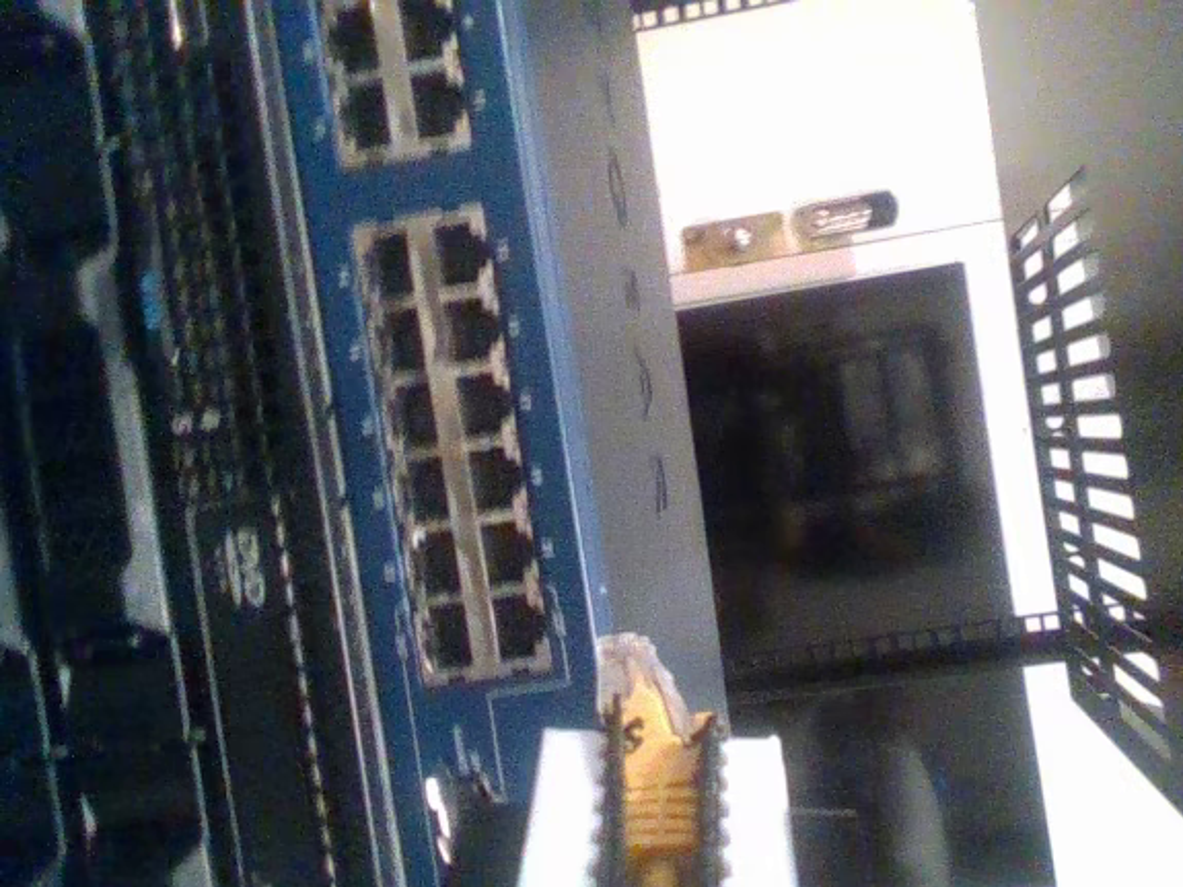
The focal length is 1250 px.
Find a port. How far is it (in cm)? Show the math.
Pixel: (391, 50)
Endpoints: (329, 85), (460, 66)
Size in pixels = √((460 − 329)² + (85 − 66)²) = 132 px
Real size ≈ 2.5 cm
Distance = focal length × real size ÷ size in pixels = 1250 × 2.5 ÷ 132 = 23.7 cm
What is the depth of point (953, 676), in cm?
95.5
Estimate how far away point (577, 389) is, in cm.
24.9
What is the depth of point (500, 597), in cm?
24.3
